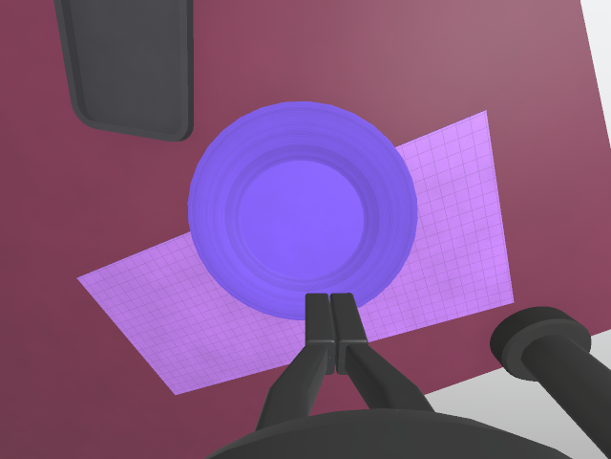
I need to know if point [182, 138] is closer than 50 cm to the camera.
Yes.
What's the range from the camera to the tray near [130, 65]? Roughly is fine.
20 cm.
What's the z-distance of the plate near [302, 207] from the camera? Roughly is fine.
23 cm.
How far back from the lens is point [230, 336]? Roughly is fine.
30 cm.
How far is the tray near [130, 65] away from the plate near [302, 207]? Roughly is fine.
19 cm.
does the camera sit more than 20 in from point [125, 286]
No.
